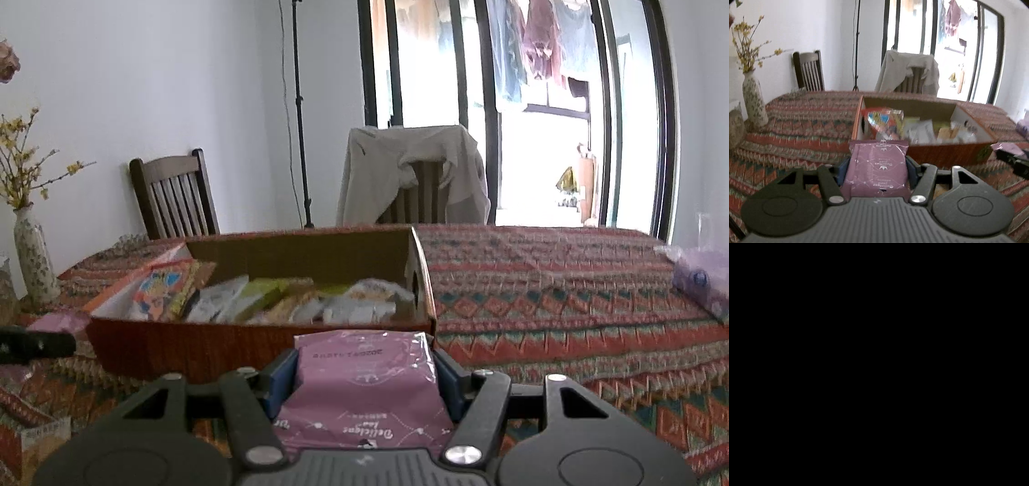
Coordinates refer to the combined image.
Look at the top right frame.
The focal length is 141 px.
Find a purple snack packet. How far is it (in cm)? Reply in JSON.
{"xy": [877, 168], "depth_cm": 12.2}
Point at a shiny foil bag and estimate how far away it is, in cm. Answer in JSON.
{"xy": [884, 121], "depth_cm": 30.4}
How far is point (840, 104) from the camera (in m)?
0.530
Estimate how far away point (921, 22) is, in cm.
161.0
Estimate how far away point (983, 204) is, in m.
0.044
